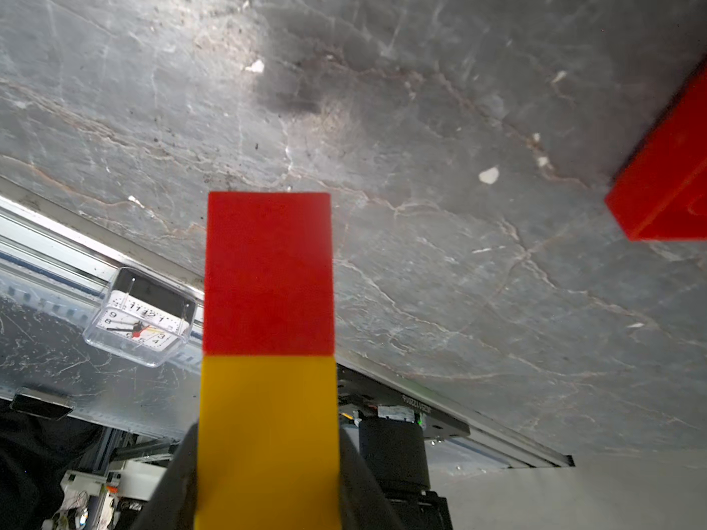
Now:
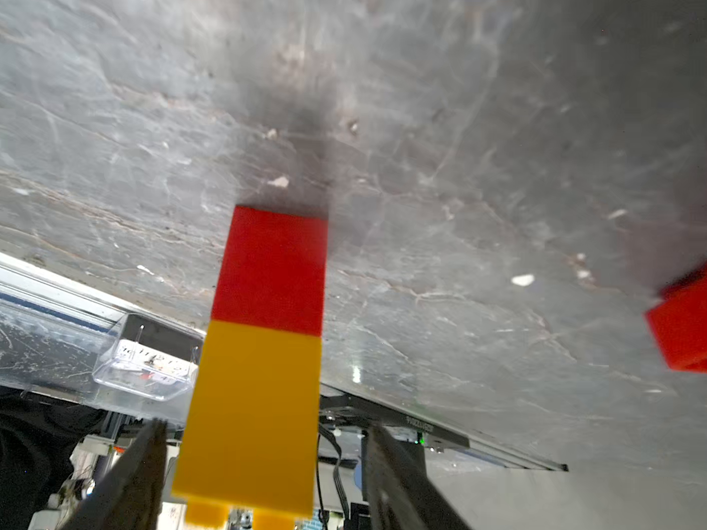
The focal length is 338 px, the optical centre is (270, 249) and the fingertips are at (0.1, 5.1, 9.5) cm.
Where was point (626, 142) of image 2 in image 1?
out of view
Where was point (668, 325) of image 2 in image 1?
[624, 201]
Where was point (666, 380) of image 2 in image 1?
[645, 307]
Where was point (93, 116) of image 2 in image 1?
[87, 0]
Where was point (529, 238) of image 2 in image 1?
[487, 117]
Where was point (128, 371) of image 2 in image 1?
[119, 331]
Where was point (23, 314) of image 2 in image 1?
[17, 276]
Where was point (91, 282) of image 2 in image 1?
[84, 228]
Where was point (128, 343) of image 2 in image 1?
[119, 295]
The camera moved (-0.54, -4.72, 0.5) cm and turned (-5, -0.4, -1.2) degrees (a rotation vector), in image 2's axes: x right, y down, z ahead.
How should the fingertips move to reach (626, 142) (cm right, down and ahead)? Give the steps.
Same point in image 1: out of view, so can't triangulate
Depth by eye ≈ 7.7 cm
Right of the camera = (x − centre x) × depth ÷ focal length = (626 − 270) × 7.7 ÷ 338 = 8.1 cm
Down from the camera = (y − centre y) × depth ÷ focal length = (142 − 249) × 7.7 ÷ 338 = -2.4 cm
Offset = (right, down, depth) − fingertips = (8.1, -2.4, 7.7) − (0.1, 5.1, 9.5) = (8.0, -7.5, -1.8) cm
Between the fingers? no
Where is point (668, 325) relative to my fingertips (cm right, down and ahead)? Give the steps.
Same point in image 1: (624, 201)
Lens distortion: small
Corrected for the turn = (624, 201) rotated by (5, 0.4, 1.2) degrees = (636, 178)
Shift in y = 178 − 325 = -147 px
Pixels from centre = 178 − 249 = -71 px
Depth = (focal length × move down − pixels from centre × move ahead) ÷ shift = (338 × (-4.72) − (-71) × 0.5) ÷ (-147) = (-1595.36 − (-35.5)) ÷ (-147) = -1559.86 ÷ (-147) = 10.6 cm
Right of the camera ≈ 12.5 cm
Down from the camera ≈ 2.2 cm
Offset = (right, down, depth) − fingertips = (12.5, 2.2, 10.6) − (0.1, 5.1, 9.5) = (12.4, -2.9, 1.1) cm
Between the fingers? no
